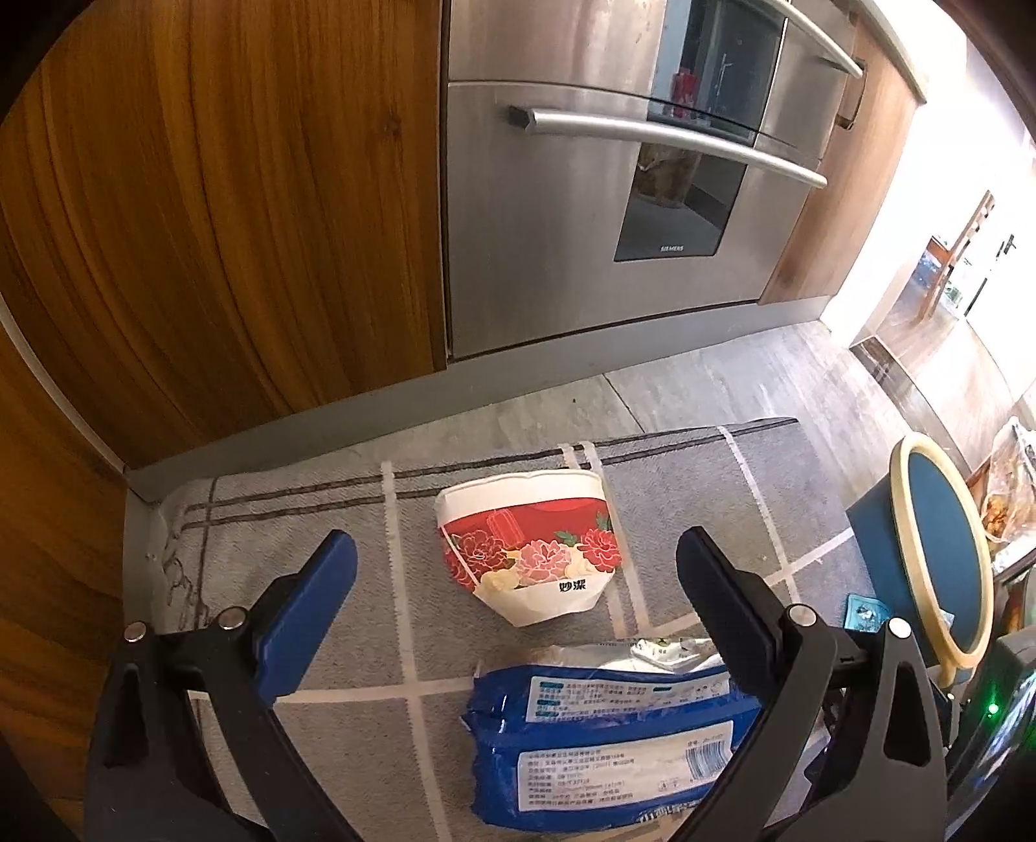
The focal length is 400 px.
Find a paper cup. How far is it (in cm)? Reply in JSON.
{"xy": [528, 545], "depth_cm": 19.4}
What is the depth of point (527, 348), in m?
0.507
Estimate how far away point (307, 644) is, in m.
0.074
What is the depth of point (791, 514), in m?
0.237
